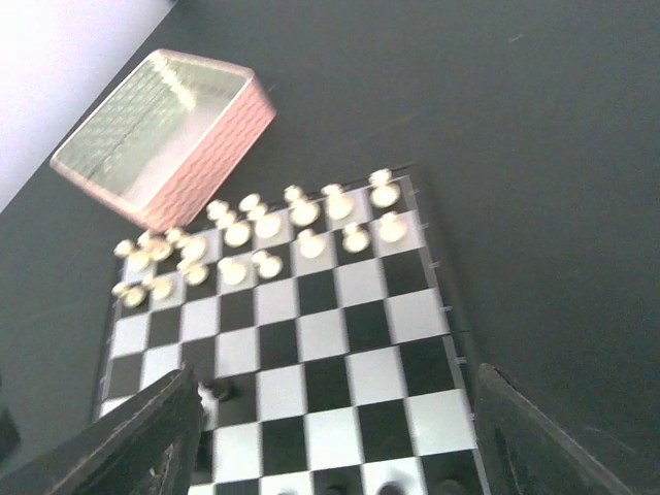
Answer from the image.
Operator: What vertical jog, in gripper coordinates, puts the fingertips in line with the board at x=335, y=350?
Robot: down by 4.1 inches
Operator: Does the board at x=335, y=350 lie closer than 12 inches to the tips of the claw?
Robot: yes
